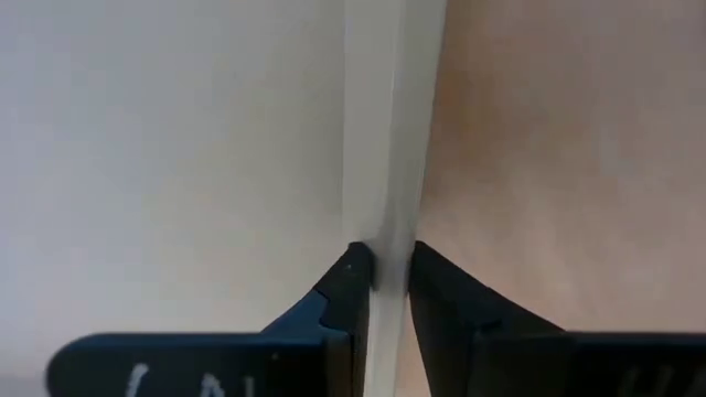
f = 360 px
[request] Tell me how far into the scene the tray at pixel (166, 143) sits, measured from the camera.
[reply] Around 12.0 centimetres.
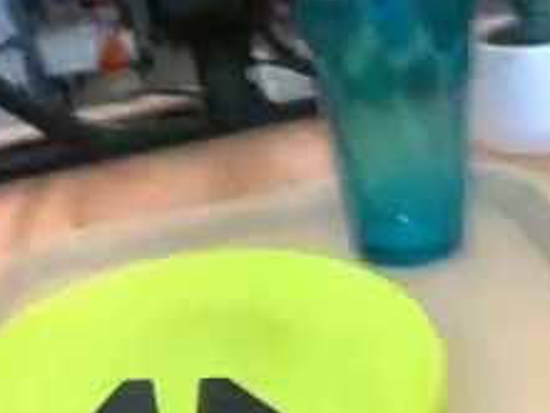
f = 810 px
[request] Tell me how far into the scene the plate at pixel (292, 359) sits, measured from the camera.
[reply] Around 37.8 centimetres.
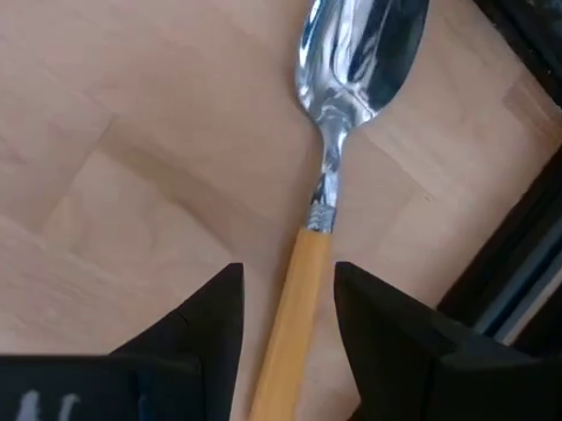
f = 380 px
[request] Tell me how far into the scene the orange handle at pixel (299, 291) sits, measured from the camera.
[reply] Around 14.1 centimetres.
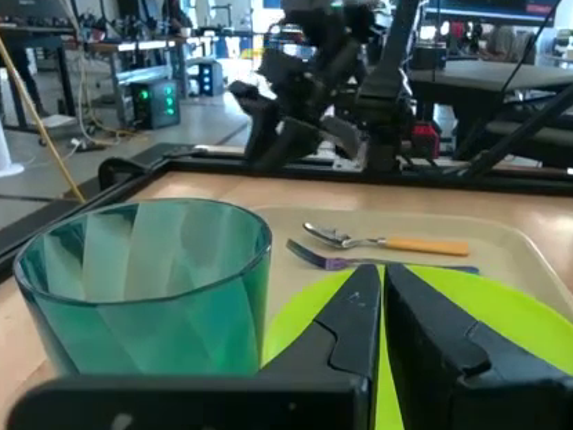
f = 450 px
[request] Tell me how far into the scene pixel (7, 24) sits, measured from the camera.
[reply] Around 358.3 centimetres.
